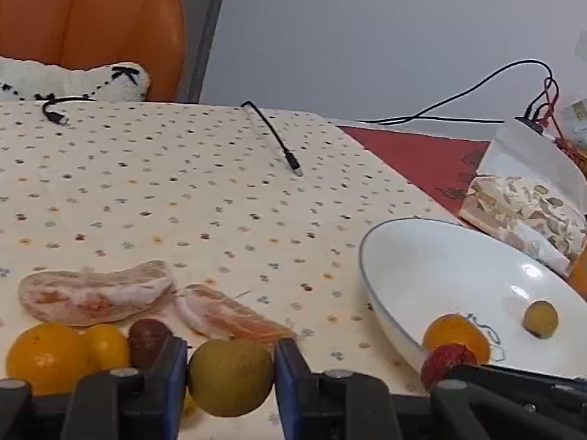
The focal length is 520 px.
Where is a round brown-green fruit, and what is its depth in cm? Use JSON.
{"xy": [229, 373], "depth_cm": 14.0}
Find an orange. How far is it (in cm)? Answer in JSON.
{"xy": [450, 329], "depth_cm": 26.4}
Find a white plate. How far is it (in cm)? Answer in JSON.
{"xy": [423, 269], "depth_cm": 36.7}
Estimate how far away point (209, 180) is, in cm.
43.7
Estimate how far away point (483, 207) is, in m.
0.50
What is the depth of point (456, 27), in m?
0.99
